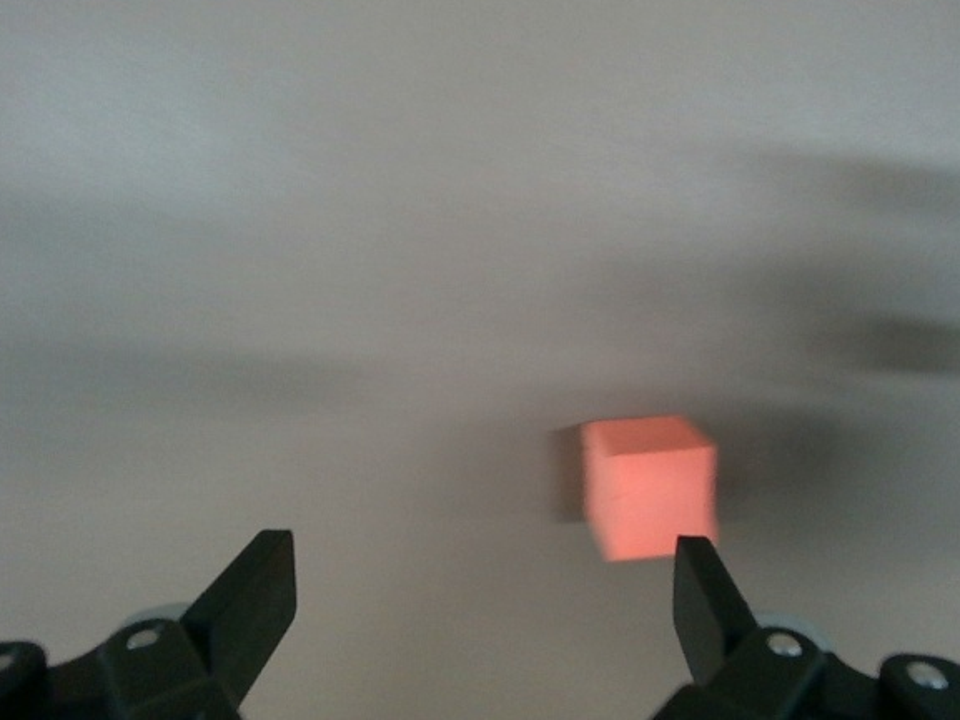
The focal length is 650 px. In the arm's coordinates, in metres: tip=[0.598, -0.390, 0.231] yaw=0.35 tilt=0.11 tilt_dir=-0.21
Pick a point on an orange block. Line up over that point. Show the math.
Orange block: at (648, 466)
Going straight down, the gripper lands at: (472, 374)
Error right in the picture ≈ 0.093 m
Error up in the picture ≈ -0.042 m
Picture right, in the arm's axes = (cos(yaw), sin(yaw)) = (cos(0.35), sin(0.35)) = (0.939, 0.343)
Picture up, in the arm's axes = (-sin(yaw), cos(yaw)) = (-0.343, 0.939)
Move = error right × picture right + error up × picture up = 0.093 × (0.939, 0.343) + (-0.042) × (-0.343, 0.939) = (0.102, -0.008) m
New position = tip + move = (0.598, -0.390) + (0.102, -0.008) = (0.700, -0.398) m
Distance to move = √(0.102² + (-0.008)²) = 0.102 m
Lined up to begin with (within 0.02 m)? 0.102 ≥ 0.02, so no
